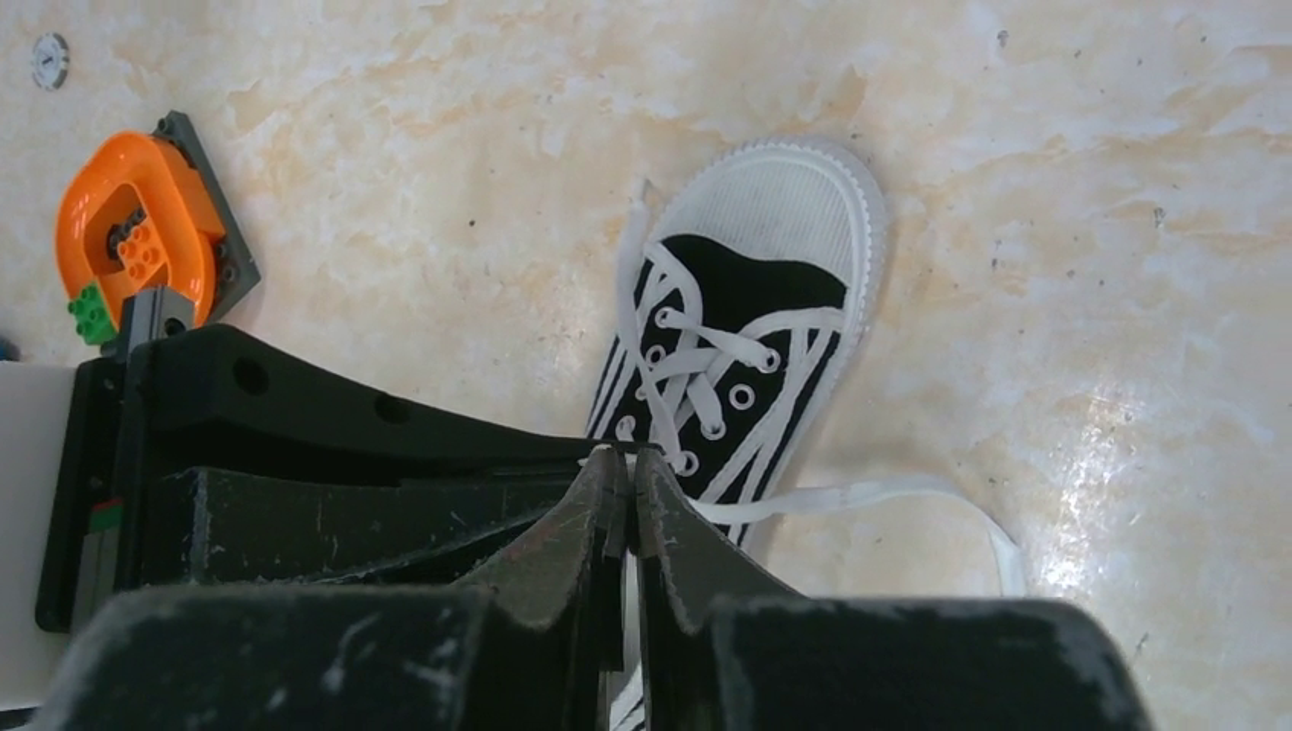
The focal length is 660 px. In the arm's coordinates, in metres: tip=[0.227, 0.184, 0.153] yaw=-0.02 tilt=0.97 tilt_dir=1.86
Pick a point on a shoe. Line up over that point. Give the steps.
Shoe: at (751, 273)
Where the gripper would land: (729, 437)
Offset right in the image ≈ 0.005 m
Offset up in the image ≈ 0.058 m
Image right, in the arm's axes = (cos(yaw), sin(yaw)) = (cos(-0.02), sin(-0.02)) = (1.000, -0.020)
Image up, in the arm's axes = (-sin(yaw), cos(yaw)) = (0.020, 1.000)
Move = offset right × image right + offset up × image up = 0.005 × (1.000, -0.020) + 0.058 × (0.020, 1.000) = (0.006, 0.058) m
Goal = tip + move = (0.227, 0.184) + (0.006, 0.058) = (0.233, 0.242) m
Length of the move = √(0.006² + 0.058²) = 0.058 m
Lined up before the move (within 0.02 m)? 0.058 ≥ 0.02, so no
